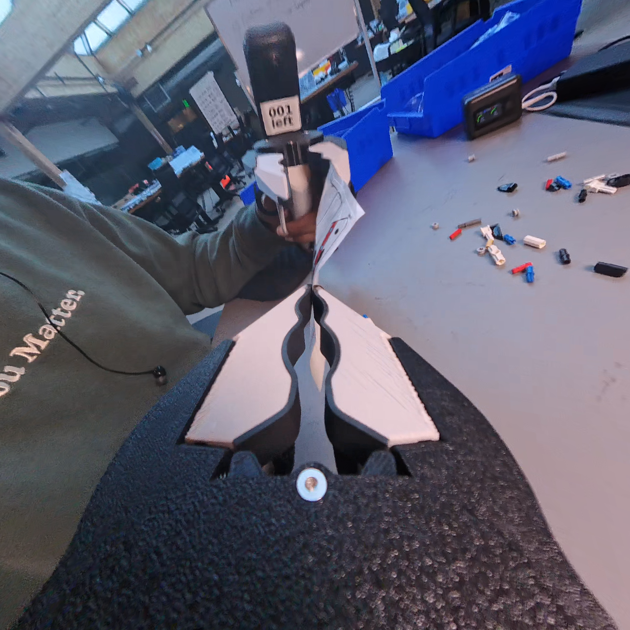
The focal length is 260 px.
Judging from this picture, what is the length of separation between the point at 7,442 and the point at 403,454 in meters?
0.275

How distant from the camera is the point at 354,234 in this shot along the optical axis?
0.431 meters

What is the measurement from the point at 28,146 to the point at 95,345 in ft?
21.188

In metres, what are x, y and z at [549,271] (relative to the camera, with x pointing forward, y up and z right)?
(0.223, 0.037, 0.198)

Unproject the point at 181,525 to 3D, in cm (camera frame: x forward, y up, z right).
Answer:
(4.6, -3.7, -2.3)

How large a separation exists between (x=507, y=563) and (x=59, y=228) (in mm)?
440

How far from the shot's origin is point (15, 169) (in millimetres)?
4350

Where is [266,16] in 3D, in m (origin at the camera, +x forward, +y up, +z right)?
(1.792, 2.023, -0.330)

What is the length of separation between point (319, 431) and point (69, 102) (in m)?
7.411

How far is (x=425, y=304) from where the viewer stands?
264 millimetres

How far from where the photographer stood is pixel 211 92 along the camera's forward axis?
197.5cm

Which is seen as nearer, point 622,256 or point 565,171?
point 622,256

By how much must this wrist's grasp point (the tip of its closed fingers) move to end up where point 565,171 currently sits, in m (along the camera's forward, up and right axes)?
(0.140, 0.144, 0.277)

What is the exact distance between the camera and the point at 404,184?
461 mm

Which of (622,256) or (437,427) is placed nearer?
(437,427)

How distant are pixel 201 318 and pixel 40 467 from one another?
452 mm

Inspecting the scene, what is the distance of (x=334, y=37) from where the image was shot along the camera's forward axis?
1893 mm

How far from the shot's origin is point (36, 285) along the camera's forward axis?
0.246m

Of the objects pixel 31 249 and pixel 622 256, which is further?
pixel 31 249

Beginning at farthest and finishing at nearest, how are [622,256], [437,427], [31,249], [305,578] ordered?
[31,249] > [622,256] > [437,427] > [305,578]

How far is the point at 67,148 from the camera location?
4.774 m

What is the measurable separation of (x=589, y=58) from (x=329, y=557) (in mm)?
664

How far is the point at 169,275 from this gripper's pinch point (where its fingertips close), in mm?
349

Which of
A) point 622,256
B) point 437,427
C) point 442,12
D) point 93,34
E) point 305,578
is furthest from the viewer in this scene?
point 93,34

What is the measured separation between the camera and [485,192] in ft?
1.103

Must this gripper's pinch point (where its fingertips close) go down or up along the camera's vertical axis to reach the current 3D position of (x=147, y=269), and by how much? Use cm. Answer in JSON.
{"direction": "up", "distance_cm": 5.3}

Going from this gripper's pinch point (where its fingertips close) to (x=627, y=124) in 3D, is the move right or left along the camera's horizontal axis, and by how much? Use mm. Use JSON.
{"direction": "right", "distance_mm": 350}
